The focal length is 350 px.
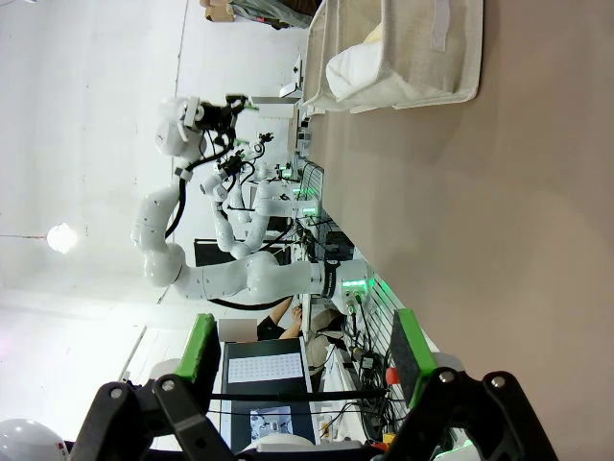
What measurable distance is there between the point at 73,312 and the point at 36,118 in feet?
9.346

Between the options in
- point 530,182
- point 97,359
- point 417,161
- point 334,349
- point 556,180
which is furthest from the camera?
point 97,359

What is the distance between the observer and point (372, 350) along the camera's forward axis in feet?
3.492

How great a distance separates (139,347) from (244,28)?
449.7cm

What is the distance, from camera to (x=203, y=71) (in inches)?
175.64

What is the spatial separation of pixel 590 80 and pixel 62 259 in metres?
5.763

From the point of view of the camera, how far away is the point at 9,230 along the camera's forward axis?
3935 mm

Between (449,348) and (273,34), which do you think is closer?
(449,348)

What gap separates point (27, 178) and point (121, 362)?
318.4 centimetres

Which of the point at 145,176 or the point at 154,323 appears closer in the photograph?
the point at 154,323

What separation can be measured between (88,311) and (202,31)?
4.170 metres

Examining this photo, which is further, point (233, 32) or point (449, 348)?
point (233, 32)

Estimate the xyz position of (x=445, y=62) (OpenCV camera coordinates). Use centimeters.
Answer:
(15.9, -20.1, 34.7)

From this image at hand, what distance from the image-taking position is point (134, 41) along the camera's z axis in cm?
400.5

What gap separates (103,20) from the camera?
374.9 centimetres

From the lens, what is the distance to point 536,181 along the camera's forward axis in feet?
0.882

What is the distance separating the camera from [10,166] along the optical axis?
3746 millimetres

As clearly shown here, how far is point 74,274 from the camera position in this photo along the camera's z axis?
4.517 metres

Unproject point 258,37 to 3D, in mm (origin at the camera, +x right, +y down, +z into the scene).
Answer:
(-729, -2936, 4545)

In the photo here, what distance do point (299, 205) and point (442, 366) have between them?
2241 millimetres

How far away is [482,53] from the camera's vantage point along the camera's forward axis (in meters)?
0.336

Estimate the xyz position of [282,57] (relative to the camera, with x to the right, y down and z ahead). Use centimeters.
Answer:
(-37.8, -267.1, 471.3)

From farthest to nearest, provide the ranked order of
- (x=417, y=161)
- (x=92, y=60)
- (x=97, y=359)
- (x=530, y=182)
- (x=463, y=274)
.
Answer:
1. (x=92, y=60)
2. (x=97, y=359)
3. (x=417, y=161)
4. (x=463, y=274)
5. (x=530, y=182)
